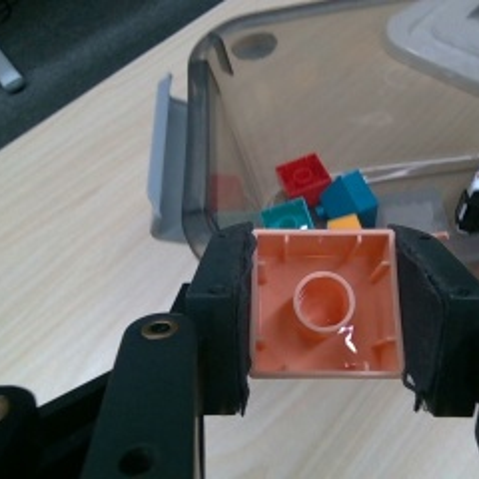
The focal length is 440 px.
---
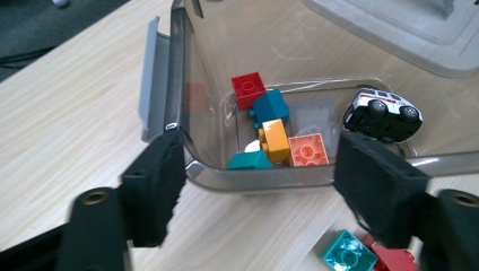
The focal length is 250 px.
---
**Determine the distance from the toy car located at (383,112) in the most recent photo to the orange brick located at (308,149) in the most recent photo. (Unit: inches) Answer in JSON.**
{"estimate_in": 3.0}

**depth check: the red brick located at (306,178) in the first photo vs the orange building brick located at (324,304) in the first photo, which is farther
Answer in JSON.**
{"estimate": "red brick"}

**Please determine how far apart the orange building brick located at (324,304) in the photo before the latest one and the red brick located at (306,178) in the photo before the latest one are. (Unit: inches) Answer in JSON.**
{"estimate_in": 8.5}

